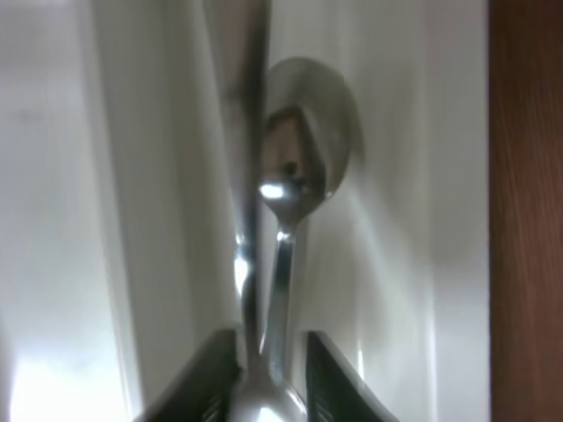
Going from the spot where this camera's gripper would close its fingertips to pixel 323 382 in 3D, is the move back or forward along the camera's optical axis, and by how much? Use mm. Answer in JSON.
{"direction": "back", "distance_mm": 28}

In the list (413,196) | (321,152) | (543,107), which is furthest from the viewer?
(543,107)

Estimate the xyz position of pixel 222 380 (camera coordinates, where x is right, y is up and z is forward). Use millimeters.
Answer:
(-11, -32, 71)

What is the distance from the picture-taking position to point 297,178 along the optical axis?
133 millimetres

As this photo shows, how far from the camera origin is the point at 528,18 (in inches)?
6.81

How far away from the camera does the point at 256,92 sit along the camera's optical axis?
0.455ft

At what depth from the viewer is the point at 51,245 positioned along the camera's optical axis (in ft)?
0.50

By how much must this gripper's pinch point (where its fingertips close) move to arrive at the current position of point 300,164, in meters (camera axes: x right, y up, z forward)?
(0.011, 0.051, 0.039)

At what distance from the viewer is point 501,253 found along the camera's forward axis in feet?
0.60

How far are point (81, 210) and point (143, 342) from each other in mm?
61

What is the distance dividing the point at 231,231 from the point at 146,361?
0.226 ft

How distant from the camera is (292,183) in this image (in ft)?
0.44

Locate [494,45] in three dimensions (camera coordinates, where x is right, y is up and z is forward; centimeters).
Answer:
(9.5, 7.4, 17.2)

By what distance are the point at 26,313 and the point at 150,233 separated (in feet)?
0.21

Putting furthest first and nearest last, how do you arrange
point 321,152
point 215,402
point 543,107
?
point 543,107, point 321,152, point 215,402

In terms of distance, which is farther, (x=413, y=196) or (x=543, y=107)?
(x=543, y=107)

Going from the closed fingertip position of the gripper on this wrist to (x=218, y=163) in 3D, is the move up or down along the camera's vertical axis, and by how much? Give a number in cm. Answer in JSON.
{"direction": "up", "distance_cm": 5.2}

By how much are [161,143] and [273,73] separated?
52 mm

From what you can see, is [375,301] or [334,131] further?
[375,301]

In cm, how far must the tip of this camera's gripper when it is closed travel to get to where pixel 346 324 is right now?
7.8

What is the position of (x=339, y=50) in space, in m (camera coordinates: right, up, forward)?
(0.023, 0.064, 0.153)

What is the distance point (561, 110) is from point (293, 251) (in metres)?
0.14

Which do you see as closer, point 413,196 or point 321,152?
point 321,152

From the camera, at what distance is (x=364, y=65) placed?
0.497ft

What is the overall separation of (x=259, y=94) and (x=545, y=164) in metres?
0.14

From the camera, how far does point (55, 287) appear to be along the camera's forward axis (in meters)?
0.15

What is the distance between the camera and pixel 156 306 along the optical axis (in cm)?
15.6
